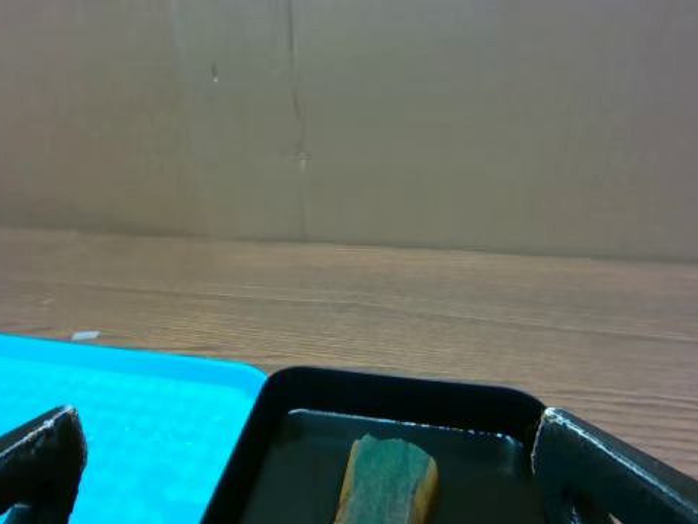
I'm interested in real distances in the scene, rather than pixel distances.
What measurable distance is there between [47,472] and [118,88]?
644 mm

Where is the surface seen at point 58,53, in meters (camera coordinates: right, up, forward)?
(-0.390, 0.281, 0.597)

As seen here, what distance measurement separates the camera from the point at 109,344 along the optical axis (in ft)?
1.443

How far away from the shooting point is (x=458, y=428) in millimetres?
334

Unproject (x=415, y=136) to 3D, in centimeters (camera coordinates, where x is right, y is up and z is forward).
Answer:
(7.8, 15.0, 57.0)

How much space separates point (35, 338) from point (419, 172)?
0.466 m

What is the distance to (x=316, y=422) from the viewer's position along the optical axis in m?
0.339

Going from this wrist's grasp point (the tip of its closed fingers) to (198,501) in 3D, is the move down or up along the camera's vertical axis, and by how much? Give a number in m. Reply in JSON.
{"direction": "down", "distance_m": 0.114}

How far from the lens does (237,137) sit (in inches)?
23.87

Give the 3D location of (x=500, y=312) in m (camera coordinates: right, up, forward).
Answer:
(0.152, -0.050, 0.491)

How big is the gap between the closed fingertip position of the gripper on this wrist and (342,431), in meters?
0.254

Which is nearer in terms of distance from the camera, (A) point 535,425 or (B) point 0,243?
(A) point 535,425

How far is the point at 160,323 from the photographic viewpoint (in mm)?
472

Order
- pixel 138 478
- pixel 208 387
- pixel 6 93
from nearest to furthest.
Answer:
pixel 138 478 → pixel 208 387 → pixel 6 93

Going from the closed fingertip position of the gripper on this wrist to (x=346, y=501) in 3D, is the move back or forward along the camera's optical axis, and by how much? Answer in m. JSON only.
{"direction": "forward", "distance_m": 0.168}

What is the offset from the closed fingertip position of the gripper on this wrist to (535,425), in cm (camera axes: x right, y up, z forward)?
(12.6, -6.9, 21.5)

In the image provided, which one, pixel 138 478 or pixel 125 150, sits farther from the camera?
pixel 125 150

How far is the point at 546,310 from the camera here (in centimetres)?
49.0

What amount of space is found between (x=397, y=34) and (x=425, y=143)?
125 millimetres

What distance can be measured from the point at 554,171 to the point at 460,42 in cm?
18.2

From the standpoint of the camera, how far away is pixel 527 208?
23.25 inches

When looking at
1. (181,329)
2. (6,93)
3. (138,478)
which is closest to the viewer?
(138,478)

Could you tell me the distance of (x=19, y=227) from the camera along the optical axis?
77.0 centimetres

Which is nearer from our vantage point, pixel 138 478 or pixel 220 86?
pixel 138 478

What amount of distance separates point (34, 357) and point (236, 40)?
0.410m

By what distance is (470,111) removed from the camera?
547 millimetres

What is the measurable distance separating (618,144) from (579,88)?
7.9cm
